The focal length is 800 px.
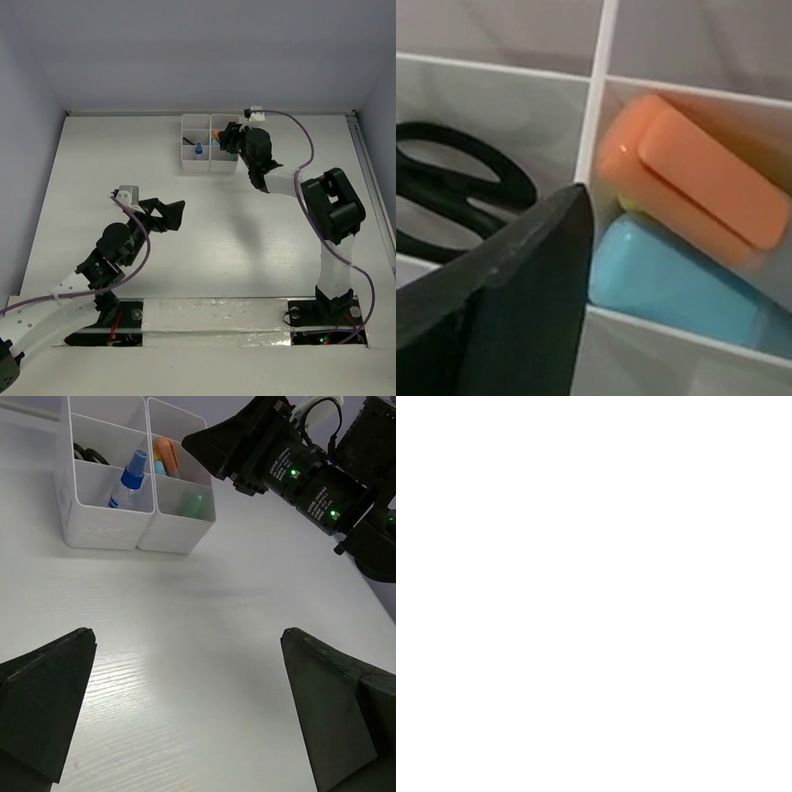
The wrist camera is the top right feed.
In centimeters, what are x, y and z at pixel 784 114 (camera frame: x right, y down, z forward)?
(4.2, -1.8, 17.1)

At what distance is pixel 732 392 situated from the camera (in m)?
0.251

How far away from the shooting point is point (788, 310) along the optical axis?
19.1cm

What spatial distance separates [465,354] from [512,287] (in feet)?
0.055

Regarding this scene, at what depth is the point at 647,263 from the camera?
7.67 inches

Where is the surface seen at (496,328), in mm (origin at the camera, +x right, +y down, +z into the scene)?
(-11, 15, 97)

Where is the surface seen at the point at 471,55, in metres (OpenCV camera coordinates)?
(-0.042, -0.050, 0.286)

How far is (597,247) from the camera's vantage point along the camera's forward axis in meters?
0.201

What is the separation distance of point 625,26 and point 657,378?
10.4 centimetres

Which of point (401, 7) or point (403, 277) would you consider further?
point (401, 7)

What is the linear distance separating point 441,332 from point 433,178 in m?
0.173

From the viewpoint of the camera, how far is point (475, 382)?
0.092m

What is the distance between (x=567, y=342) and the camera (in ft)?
0.439

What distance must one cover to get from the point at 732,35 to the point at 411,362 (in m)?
0.172

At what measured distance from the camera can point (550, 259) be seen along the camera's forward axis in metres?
0.122

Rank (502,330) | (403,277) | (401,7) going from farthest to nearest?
1. (401,7)
2. (403,277)
3. (502,330)

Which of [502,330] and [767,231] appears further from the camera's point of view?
[767,231]

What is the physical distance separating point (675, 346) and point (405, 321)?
11.2cm

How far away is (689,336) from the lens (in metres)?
0.181

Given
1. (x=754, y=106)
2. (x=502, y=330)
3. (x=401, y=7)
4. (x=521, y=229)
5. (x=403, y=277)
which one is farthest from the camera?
(x=401, y=7)

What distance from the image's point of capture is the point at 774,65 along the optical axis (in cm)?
23.5
